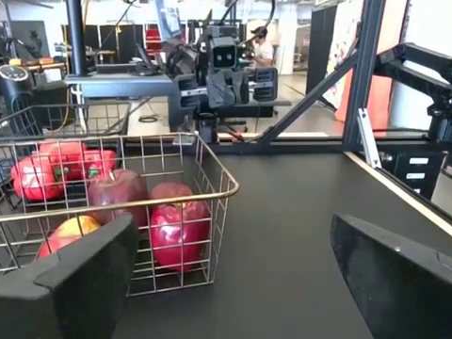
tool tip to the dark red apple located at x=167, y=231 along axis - 186 millimetres.
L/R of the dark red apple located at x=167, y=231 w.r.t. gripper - Left.
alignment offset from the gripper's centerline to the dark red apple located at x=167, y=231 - 55 millimetres to the left, 113 millimetres down.
